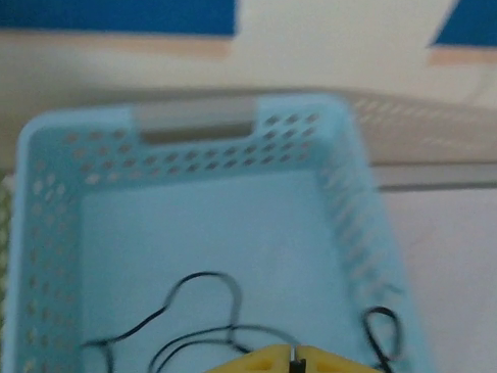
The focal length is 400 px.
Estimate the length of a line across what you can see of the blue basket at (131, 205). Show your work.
Actual size ≈ 21.0 cm
Edge pixels: (8, 301), (388, 225)
Size in pixels = √((388 - 8)² + (301 - 225)²) = 388 px
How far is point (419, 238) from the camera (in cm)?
34.4
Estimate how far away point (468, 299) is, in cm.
32.8
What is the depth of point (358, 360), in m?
0.289
